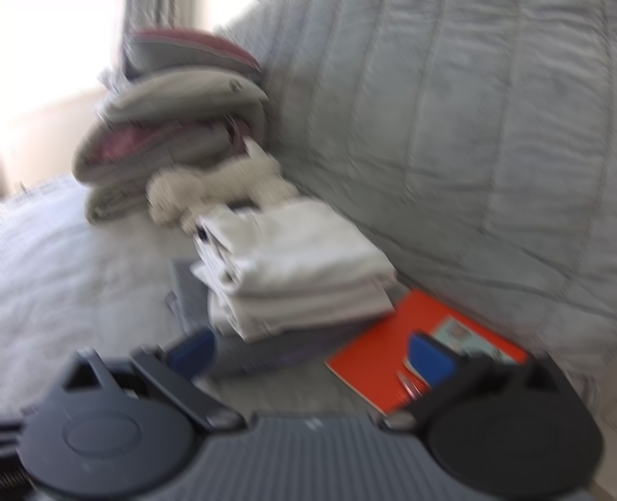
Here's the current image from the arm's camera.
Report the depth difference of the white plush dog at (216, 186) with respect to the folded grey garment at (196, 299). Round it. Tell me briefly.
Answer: About 10 inches.
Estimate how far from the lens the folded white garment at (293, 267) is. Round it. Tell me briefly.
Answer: 11 inches.
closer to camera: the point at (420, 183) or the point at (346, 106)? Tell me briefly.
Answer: The point at (420, 183) is the nearer one.
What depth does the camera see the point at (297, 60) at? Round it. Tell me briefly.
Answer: Its depth is about 26 inches.
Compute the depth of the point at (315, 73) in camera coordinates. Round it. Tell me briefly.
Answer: Close to 23 inches.
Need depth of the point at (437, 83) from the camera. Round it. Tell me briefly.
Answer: Close to 14 inches.
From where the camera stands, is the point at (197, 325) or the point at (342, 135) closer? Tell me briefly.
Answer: Should be the point at (197, 325).
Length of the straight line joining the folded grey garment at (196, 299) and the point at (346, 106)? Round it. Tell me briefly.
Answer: Close to 17 inches.
